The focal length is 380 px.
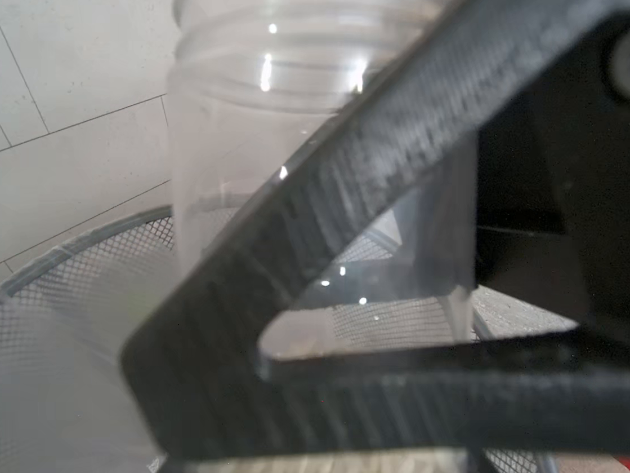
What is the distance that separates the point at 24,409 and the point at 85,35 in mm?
367

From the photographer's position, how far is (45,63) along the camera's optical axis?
393 mm

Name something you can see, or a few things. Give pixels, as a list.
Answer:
- clear lidless jar (300,66)

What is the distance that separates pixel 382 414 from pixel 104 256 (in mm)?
213

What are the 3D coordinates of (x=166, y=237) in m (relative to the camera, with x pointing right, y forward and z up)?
(-0.090, 0.236, 0.000)

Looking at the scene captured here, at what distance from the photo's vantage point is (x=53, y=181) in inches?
18.22

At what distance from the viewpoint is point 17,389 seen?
7.38 inches

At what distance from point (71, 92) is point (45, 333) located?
327 mm

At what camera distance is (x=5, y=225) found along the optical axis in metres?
0.451

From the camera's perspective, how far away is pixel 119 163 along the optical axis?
50.9 cm

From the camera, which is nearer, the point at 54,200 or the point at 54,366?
the point at 54,366

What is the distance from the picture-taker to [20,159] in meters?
0.426

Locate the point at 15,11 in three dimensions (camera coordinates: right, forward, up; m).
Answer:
(-0.279, 0.354, 0.199)

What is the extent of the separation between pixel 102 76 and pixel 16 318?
34.2 cm

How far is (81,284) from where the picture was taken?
212mm

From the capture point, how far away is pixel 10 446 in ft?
0.594
